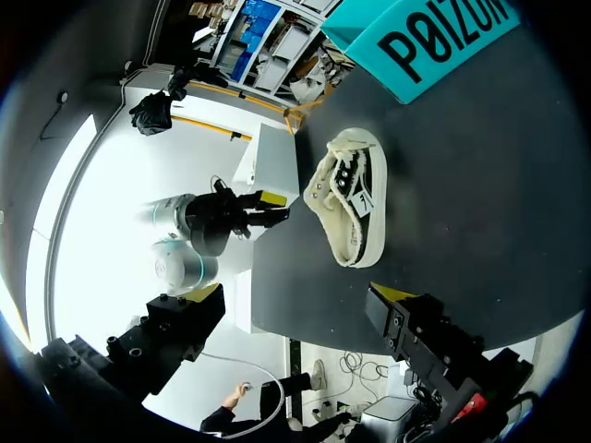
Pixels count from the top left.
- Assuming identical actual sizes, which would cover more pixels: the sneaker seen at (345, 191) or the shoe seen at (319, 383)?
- the sneaker
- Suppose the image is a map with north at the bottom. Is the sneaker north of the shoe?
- no
